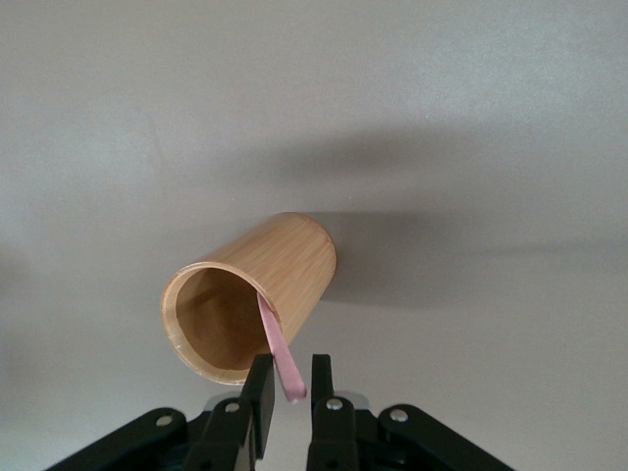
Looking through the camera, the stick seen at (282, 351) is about 0.177 meters away.
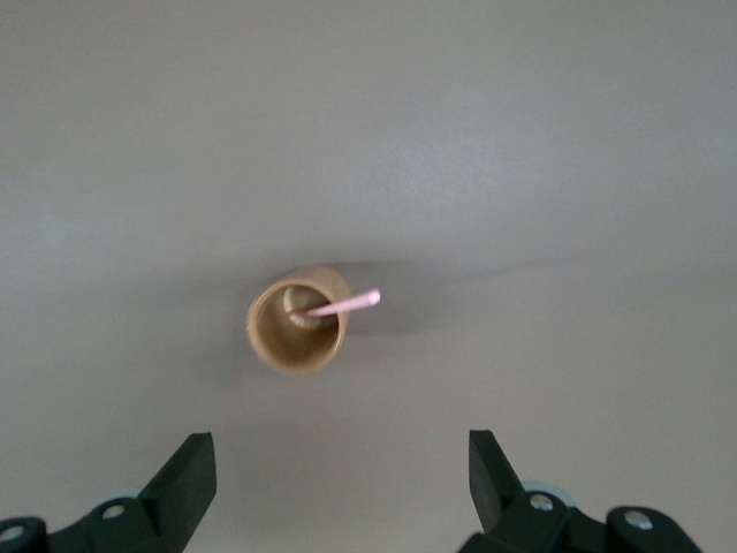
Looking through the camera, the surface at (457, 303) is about 0.496 meters away.
